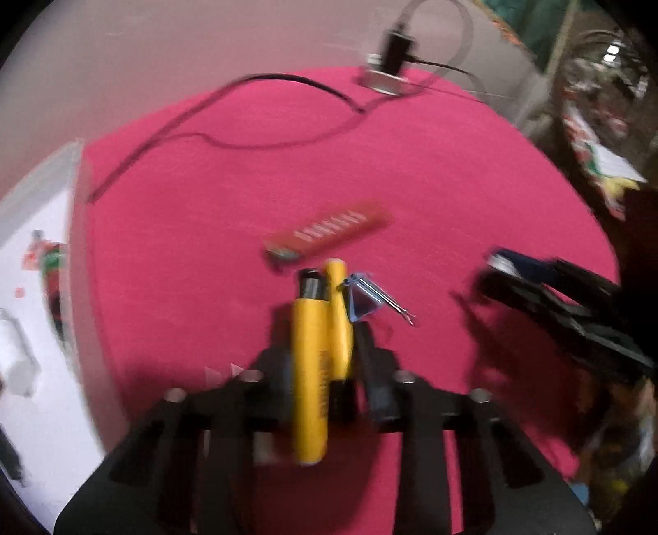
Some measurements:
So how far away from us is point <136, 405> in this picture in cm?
10.0
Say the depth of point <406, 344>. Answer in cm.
14.5
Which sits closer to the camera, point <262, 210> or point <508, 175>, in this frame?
point <262, 210>
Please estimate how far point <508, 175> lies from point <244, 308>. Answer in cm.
36.0
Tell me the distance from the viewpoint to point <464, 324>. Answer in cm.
15.7
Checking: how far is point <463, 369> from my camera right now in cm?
14.2
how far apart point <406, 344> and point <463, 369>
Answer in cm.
4.7
